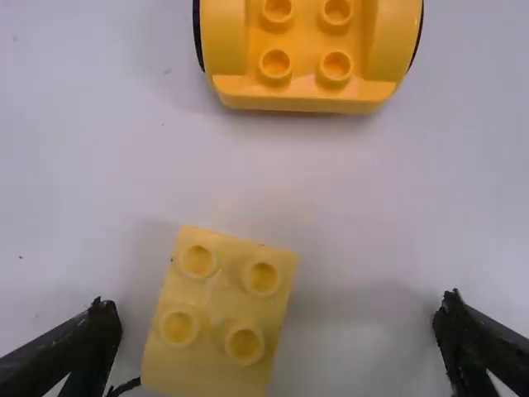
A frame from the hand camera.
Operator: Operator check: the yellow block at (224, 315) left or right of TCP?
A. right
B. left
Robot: B. left
